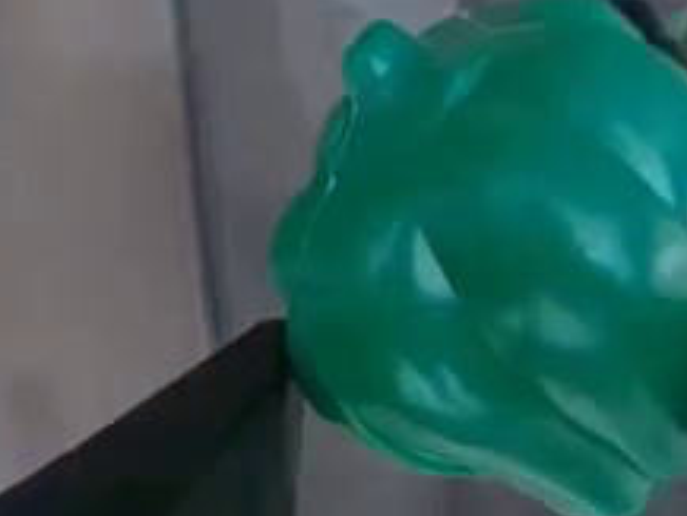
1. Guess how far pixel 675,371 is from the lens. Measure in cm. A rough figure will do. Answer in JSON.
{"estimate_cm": 9}
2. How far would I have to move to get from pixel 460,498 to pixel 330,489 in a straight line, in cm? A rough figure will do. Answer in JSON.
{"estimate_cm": 3}
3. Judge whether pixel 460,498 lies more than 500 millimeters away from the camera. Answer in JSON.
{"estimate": false}
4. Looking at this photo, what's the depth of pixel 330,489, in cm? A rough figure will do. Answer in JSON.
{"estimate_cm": 22}
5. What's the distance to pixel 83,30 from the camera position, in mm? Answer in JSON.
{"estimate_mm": 224}
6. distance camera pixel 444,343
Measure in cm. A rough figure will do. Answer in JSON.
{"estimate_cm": 9}
